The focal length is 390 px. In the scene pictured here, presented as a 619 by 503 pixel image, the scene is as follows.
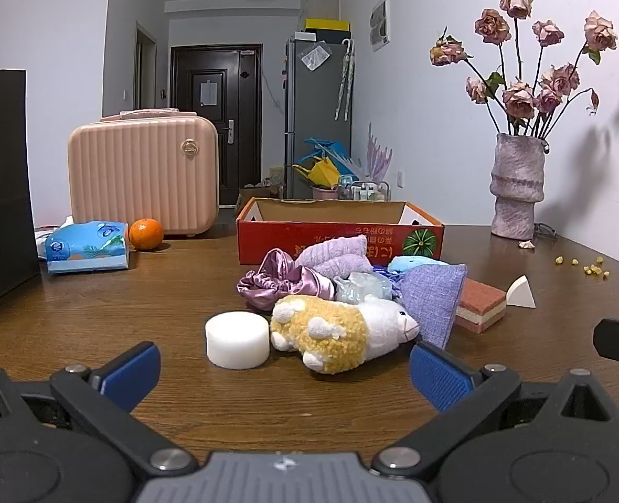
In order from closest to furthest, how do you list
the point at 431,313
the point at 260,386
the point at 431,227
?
the point at 260,386
the point at 431,313
the point at 431,227

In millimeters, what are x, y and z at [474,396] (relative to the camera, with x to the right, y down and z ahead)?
(39, 34, 83)

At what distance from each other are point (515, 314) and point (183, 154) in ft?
2.049

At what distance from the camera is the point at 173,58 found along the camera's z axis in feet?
14.599

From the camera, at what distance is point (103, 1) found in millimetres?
2262

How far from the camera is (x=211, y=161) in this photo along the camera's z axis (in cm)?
72.5

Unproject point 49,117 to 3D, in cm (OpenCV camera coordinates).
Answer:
(-202.4, -105.3, 244.9)

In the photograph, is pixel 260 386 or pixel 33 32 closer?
pixel 260 386

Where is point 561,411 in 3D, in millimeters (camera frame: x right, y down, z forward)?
(58, 36, 70)

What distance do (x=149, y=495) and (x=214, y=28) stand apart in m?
5.352

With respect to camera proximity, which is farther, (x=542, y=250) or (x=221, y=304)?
(x=542, y=250)

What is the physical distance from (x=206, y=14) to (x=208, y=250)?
4816 millimetres

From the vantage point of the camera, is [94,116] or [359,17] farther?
[359,17]

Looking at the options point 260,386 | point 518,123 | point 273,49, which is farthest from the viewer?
point 273,49

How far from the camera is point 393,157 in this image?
2336mm

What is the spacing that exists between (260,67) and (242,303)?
15.998 feet

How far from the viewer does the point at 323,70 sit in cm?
313.1

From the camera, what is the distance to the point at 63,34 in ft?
7.450

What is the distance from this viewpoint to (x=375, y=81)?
258.9 cm

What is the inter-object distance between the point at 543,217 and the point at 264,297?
945 millimetres

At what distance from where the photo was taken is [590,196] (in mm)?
803

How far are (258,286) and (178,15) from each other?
16.552 feet

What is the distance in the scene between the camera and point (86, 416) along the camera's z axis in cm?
6.7
